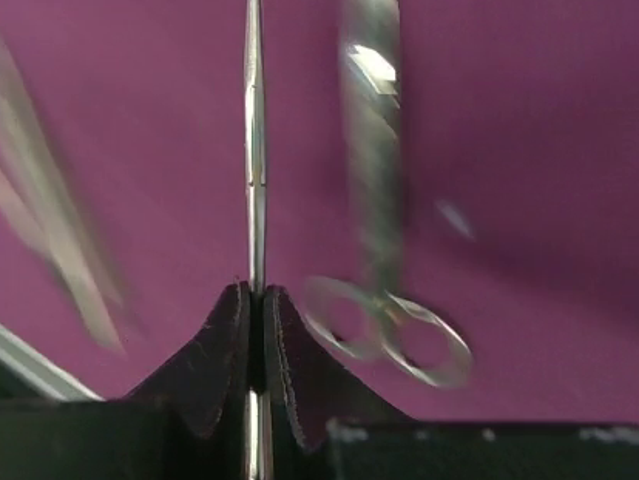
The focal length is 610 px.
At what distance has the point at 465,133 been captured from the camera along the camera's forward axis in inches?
5.73

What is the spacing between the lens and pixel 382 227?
0.17 meters

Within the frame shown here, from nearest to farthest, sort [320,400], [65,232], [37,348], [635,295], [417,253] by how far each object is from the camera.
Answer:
[320,400] → [635,295] → [417,253] → [65,232] → [37,348]

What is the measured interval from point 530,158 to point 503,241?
0.076ft

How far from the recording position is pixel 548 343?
161 mm

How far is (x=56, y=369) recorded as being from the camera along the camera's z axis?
1.118 ft

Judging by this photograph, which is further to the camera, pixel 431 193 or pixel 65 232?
pixel 65 232

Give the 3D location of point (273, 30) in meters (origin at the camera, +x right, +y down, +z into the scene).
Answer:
(-0.012, -0.056, 0.159)

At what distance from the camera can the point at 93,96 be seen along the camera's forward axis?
21.0 cm

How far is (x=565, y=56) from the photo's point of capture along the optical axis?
12.7 cm

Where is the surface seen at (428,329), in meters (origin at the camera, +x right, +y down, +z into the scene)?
(0.031, 0.026, 0.180)

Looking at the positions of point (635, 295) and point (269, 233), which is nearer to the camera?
point (635, 295)

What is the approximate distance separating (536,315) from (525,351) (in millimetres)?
12

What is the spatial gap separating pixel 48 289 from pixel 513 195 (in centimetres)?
24.0

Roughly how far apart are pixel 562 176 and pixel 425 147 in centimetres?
3.2

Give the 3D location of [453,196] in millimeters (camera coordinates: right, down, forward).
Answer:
(33, -11, 155)

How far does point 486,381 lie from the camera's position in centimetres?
17.7

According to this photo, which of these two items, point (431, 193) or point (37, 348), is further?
point (37, 348)

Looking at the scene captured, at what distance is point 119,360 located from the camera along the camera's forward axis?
0.29 meters

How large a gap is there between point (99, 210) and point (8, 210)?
75 mm

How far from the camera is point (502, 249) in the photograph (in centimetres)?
15.5

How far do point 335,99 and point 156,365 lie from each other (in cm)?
16.9

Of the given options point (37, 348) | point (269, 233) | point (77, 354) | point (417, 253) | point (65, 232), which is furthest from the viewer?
point (37, 348)
